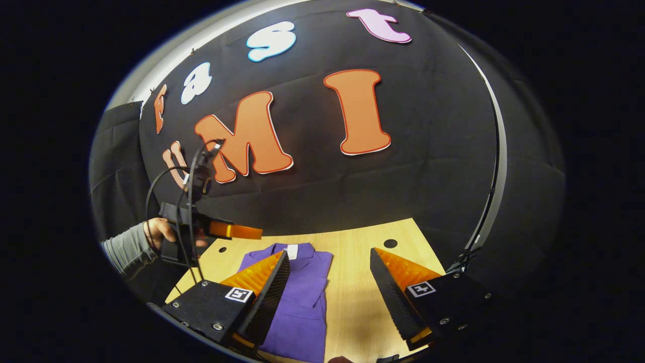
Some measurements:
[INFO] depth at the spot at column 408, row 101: 37.4 cm
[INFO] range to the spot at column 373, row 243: 58.7 cm
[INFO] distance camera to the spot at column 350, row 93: 37.7 cm
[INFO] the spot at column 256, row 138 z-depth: 45.5 cm
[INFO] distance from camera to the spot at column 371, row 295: 35.2 cm
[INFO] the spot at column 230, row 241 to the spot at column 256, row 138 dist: 70.9 cm
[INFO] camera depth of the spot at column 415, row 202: 59.9 cm
